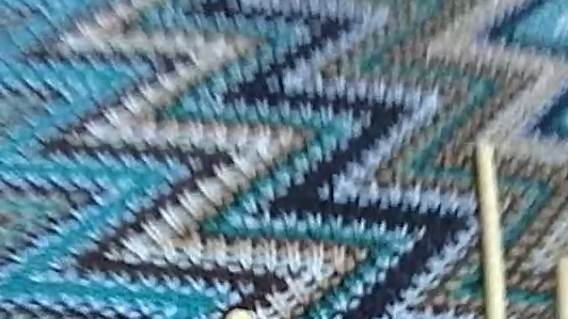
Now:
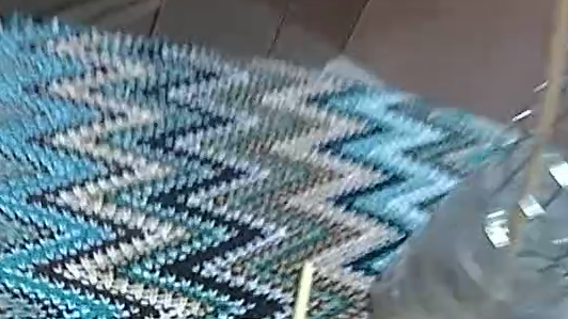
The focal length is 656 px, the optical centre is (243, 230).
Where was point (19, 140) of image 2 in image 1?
[9, 61]
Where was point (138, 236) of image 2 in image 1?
[223, 162]
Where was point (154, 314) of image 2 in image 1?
[278, 286]
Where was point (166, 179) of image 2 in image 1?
[242, 59]
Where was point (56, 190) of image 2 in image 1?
[81, 124]
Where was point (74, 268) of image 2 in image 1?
[137, 244]
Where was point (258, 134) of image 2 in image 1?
out of view
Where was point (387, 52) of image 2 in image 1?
out of view
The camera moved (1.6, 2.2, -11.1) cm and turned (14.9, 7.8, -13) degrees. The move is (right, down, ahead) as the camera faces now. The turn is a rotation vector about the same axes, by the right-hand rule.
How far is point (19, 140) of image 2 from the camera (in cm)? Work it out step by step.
In image 1: (9, 61)
Lens distortion: too large to triangulate
Depth ≈ 31.0 cm
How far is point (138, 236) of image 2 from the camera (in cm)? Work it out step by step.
In image 1: (223, 162)
Lens distortion: small
Without the rotation = (223, 162) rotated by (-14.9, -7.8, 13) degrees = (129, 320)
Parallax in y = 320 − 236 = 84 px
Pixels from centre = 320 − 230 = 90 px
Depth = (focal length × move down − pixels from centre × move ahead) / parallax = (656 × 2.2 − 90 × (-11.1)) / 84 = (1443.2 − (-999)) / 84 = 2442.2 / 84 = 29.1 cm
